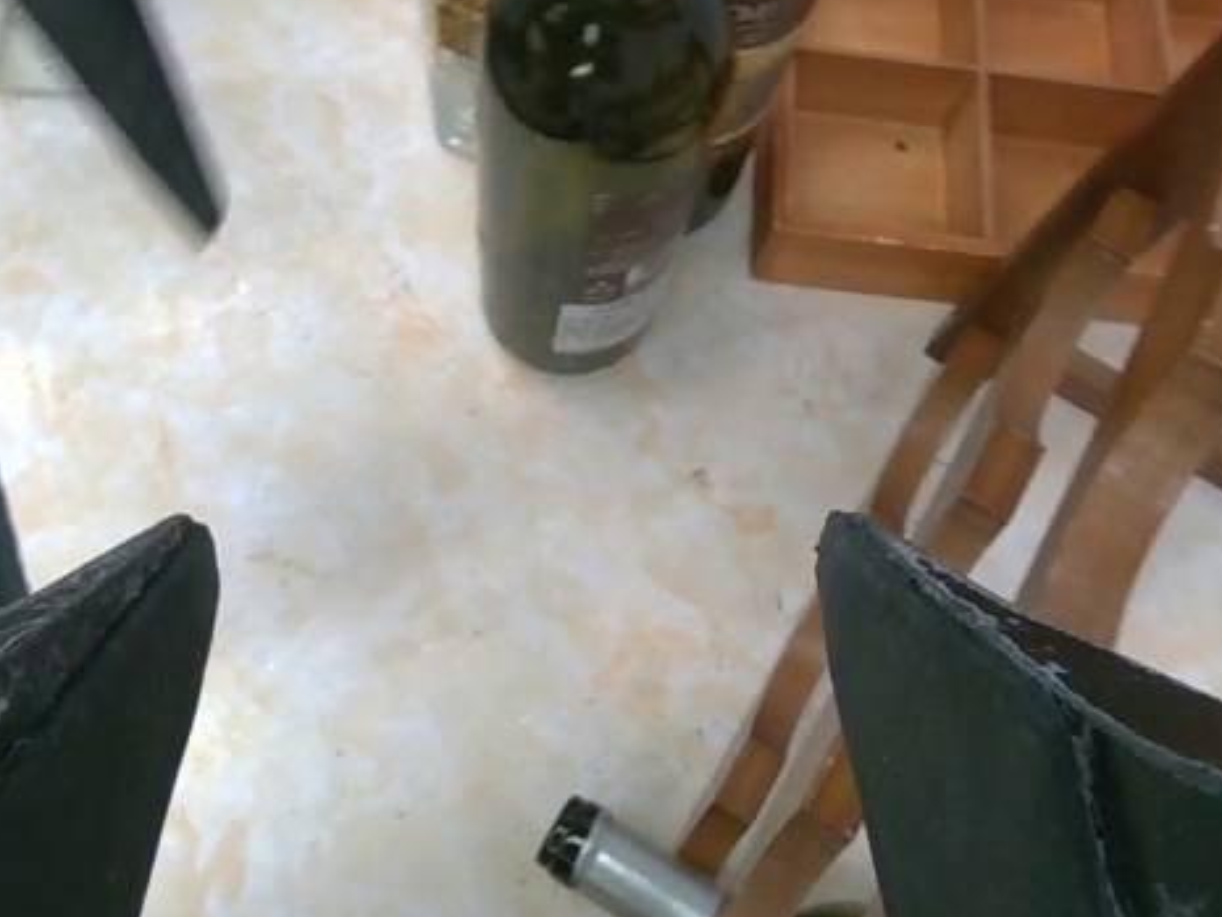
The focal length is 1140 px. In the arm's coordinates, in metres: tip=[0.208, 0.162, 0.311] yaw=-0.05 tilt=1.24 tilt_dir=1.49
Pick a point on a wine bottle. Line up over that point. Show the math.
Wine bottle: at (605, 17)
Spot straight below the gripper: (467, 731)
Error right in the image ~ 0.026 m
Error up in the image ~ 0.158 m
Image right, in the arm's axes = (cos(yaw), sin(yaw)) = (cos(-0.05), sin(-0.05)) = (0.999, -0.050)
Image up, in the arm's axes = (-sin(yaw), cos(yaw)) = (0.050, 0.999)
Move = error right * image right + error up * image up = 0.026 * (0.999, -0.050) + 0.158 * (0.050, 0.999) = (0.034, 0.157) m
Goal = tip + move = (0.208, 0.162) + (0.034, 0.157) = (0.242, 0.319) m
Length of the move = sqrt(0.034**2 + 0.157**2) = 0.161 m
Lined up already (within 0.02 m)? 0.161 >= 0.02, so no
